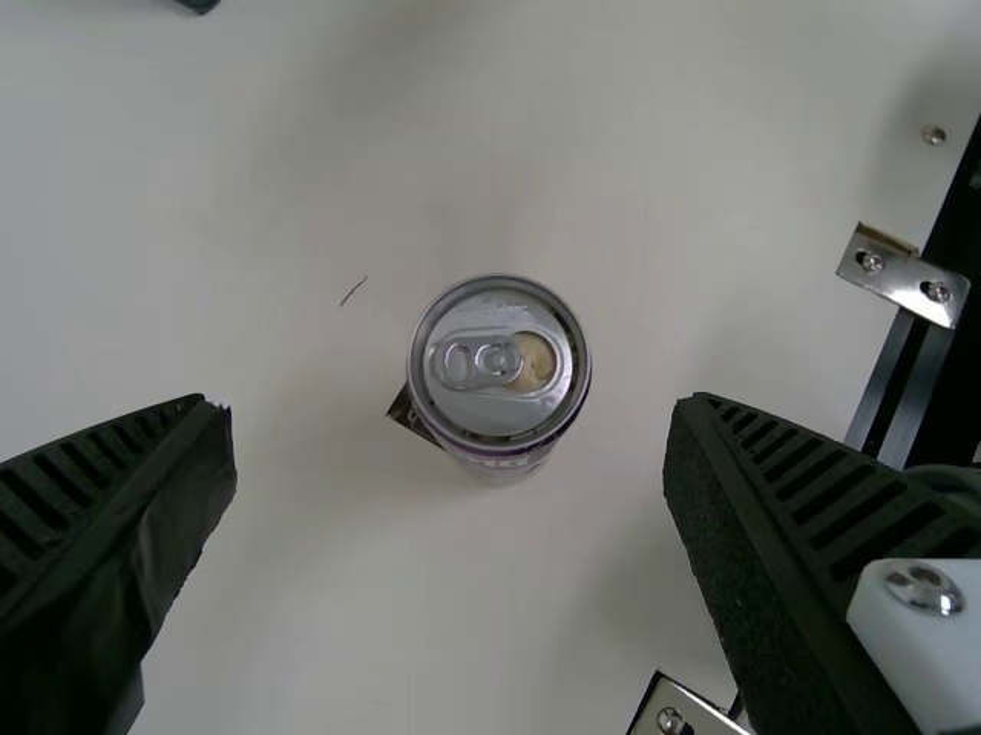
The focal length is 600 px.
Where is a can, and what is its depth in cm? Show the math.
Location: (498, 371)
Edges: (434, 436), (565, 305)
Span in pixels = sqrt((565 - 434)**2 + (436 - 305)**2) = 185 px
Real span ~ 5.6 cm
Depth = focal length * real span / span in pixels = 600 * 5.6 / 185 = 18.2 cm
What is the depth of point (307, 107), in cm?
37.8
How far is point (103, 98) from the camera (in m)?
0.38
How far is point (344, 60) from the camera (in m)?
0.39
